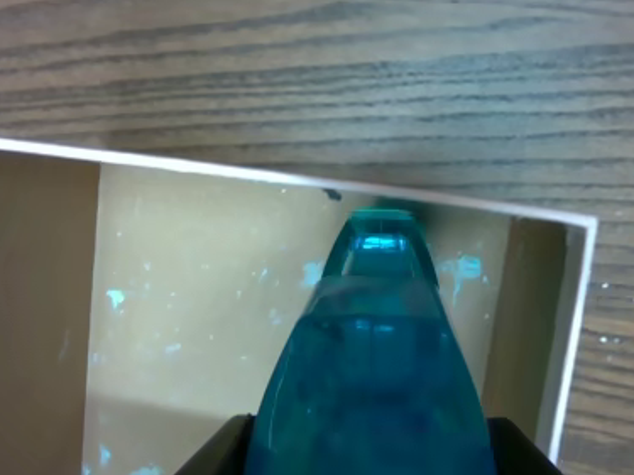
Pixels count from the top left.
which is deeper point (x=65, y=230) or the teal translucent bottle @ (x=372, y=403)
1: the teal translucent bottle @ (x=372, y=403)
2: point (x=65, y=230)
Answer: 2
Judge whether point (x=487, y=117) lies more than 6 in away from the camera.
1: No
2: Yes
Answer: 2
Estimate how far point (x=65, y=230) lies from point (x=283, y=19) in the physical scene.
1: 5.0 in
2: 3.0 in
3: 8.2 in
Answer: 1
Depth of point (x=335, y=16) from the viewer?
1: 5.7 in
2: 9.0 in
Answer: 2
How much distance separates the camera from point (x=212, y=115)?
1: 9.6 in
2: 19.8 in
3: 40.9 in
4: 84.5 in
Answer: 1
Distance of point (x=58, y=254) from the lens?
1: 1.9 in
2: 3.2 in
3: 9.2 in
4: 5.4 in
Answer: 3
